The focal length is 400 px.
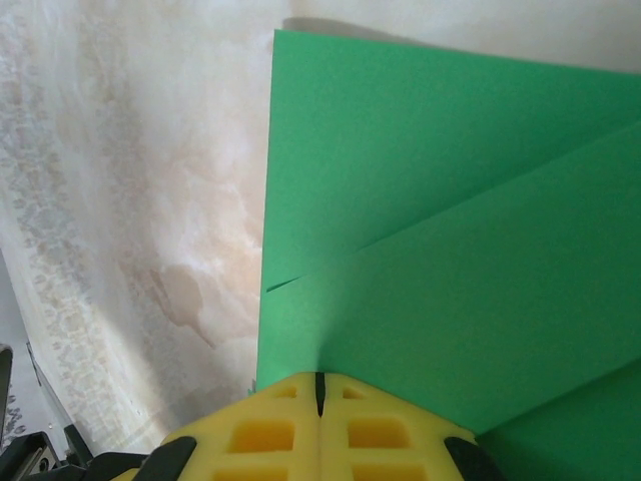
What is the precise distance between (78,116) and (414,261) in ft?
0.554

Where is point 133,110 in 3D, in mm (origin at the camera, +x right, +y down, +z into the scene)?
(-62, -44, 130)

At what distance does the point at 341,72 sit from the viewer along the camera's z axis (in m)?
0.068

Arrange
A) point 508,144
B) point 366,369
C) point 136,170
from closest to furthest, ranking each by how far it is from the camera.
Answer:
point 508,144
point 366,369
point 136,170

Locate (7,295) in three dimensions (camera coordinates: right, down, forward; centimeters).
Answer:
(-45.1, 7.2, 56.1)

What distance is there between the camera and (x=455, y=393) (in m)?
0.069

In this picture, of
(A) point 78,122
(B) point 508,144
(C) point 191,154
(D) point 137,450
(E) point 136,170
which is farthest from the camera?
(D) point 137,450

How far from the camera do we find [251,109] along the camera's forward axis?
0.288 feet

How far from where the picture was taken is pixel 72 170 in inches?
7.74

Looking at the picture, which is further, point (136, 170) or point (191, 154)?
point (136, 170)

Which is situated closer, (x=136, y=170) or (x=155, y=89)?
(x=155, y=89)

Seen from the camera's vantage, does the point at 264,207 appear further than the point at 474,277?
Yes

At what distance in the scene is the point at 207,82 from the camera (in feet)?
0.318

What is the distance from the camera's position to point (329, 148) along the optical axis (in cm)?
7.4

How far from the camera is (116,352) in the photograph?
0.750 ft

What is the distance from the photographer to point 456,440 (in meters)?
0.062

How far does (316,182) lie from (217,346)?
78mm

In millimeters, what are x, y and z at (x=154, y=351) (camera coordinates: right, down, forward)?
(-76, 49, 180)

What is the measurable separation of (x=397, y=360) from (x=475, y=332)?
18 mm

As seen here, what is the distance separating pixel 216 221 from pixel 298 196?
0.037 m

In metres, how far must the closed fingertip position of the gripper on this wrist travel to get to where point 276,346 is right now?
0.017

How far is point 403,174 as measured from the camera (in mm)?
65

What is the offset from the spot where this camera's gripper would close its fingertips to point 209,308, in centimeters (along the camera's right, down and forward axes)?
(-3.7, -1.5, 3.5)

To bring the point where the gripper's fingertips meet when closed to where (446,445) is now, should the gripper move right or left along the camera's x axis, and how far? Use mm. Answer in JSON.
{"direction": "right", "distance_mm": 19}

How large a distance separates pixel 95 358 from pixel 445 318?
28.3cm

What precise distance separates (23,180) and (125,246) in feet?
0.624

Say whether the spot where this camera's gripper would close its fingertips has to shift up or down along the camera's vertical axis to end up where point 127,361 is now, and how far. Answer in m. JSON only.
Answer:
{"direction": "down", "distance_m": 0.029}
